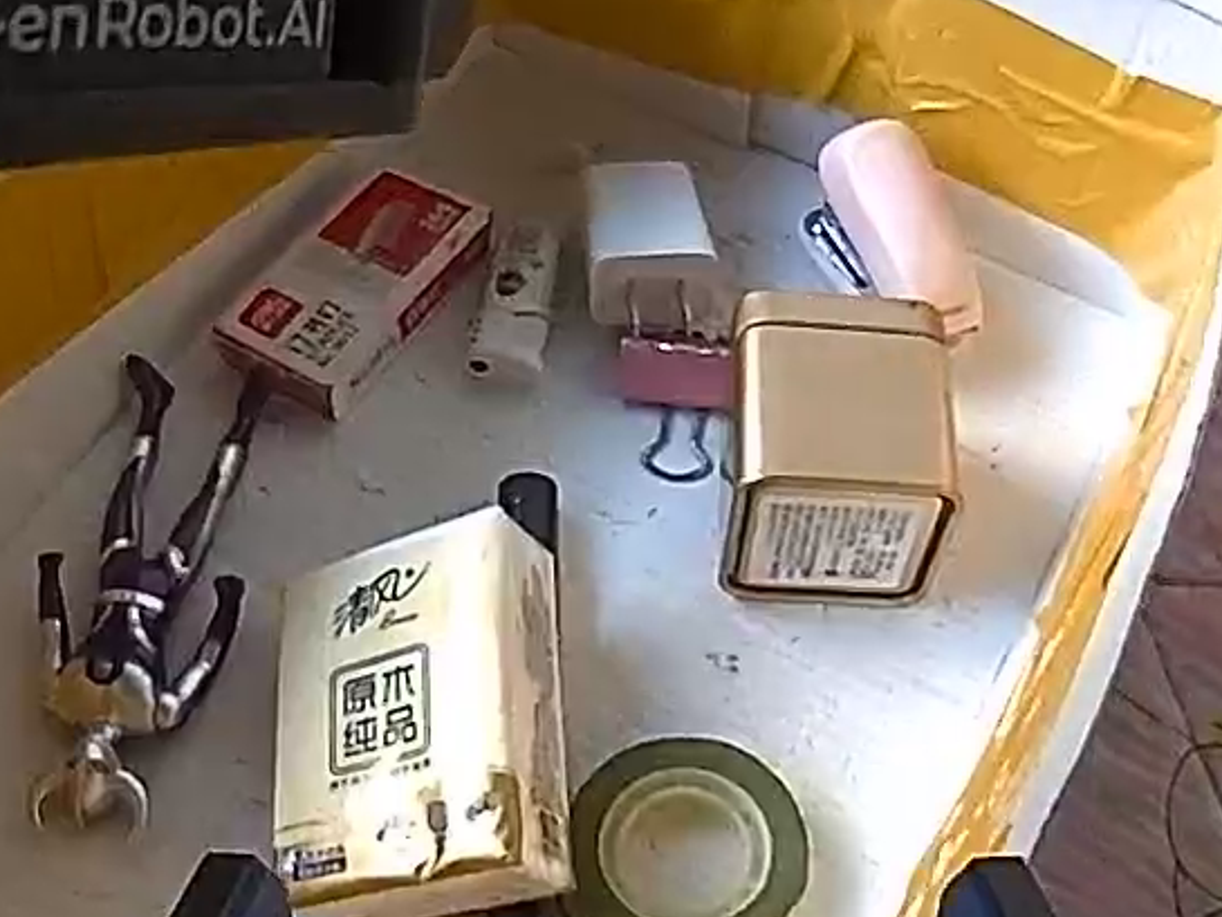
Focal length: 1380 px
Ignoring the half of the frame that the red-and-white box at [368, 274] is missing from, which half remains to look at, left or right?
left
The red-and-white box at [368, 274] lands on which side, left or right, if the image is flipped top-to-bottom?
left
